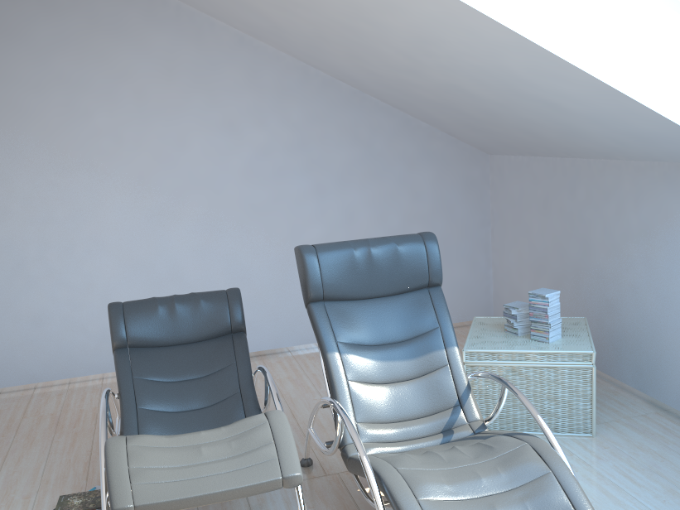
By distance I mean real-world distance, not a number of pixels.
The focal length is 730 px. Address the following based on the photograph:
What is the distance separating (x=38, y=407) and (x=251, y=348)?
1.67 metres

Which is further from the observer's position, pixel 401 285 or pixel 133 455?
pixel 401 285

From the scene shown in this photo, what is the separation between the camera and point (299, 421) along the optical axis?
4.66 metres

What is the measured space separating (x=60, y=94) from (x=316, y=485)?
3456 mm

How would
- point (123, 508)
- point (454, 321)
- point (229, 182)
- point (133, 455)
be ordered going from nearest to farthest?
1. point (123, 508)
2. point (133, 455)
3. point (229, 182)
4. point (454, 321)

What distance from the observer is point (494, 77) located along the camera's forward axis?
158 inches

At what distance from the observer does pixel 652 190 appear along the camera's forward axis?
14.2ft

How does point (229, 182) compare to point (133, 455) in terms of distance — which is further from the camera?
point (229, 182)

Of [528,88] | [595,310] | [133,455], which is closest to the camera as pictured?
[133,455]

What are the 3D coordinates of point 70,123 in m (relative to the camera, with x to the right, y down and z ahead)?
(-1.98, -0.97, 5.48)

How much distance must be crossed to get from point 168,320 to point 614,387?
2.94 metres

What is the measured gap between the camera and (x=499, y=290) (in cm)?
645

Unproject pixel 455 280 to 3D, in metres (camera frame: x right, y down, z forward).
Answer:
(1.02, 0.22, 6.47)

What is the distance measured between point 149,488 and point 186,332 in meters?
1.69

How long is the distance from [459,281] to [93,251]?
121 inches

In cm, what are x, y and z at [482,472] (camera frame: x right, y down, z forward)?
(54, 82, 273)

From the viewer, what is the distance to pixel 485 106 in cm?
472

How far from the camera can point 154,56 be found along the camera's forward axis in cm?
556

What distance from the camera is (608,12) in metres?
3.29

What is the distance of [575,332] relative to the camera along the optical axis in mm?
4423

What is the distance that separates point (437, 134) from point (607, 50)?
2935mm

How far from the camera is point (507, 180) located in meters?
6.09

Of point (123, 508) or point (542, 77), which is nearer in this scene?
point (123, 508)
